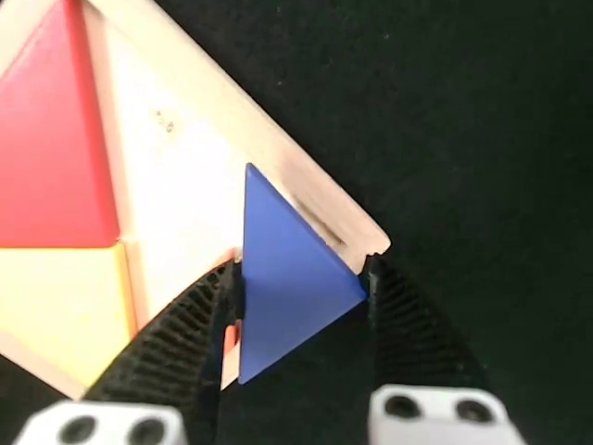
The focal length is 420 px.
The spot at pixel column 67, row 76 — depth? Roughly 112 millimeters.
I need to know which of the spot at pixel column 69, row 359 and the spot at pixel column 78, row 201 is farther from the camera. That would be the spot at pixel column 69, row 359.
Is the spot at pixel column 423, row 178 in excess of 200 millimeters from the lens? no
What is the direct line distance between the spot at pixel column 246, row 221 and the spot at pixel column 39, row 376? Estimated: 99 millimeters.
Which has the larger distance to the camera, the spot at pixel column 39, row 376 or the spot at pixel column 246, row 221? It would be the spot at pixel column 39, row 376.
